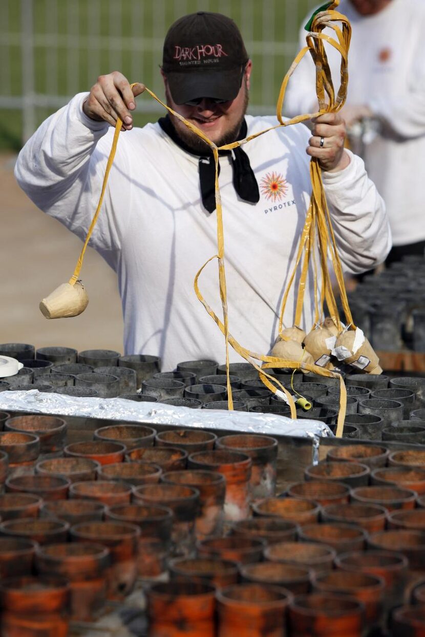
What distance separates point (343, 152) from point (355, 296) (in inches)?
121

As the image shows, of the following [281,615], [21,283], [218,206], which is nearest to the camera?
[281,615]

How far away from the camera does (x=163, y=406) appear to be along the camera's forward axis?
4.92 m

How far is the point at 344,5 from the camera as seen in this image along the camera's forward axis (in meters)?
12.8

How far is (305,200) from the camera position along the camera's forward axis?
24.1ft

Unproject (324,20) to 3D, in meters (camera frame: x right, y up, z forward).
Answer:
(0.30, 0.80, 5.56)

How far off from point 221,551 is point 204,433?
3.70 feet

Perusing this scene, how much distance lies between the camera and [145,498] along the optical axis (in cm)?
366

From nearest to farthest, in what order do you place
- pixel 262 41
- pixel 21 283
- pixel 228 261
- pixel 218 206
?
1. pixel 218 206
2. pixel 228 261
3. pixel 21 283
4. pixel 262 41

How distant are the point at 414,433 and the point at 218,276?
2.48 meters

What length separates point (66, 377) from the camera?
5809 millimetres

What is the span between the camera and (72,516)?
11.6ft

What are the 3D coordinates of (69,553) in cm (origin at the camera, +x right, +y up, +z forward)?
(-23, -37, 330)

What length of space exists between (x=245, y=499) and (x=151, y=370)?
7.34ft

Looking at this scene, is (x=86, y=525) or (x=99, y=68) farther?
(x=99, y=68)

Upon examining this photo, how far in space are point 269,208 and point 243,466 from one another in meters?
3.31

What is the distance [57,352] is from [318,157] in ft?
3.46

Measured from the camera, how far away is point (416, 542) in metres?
3.40

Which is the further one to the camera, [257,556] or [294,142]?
[294,142]

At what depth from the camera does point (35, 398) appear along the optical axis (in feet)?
16.8

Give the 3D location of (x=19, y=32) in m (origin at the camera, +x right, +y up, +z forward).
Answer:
(-3.34, 4.96, 35.94)

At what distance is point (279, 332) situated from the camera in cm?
614

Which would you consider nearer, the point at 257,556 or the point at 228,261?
the point at 257,556
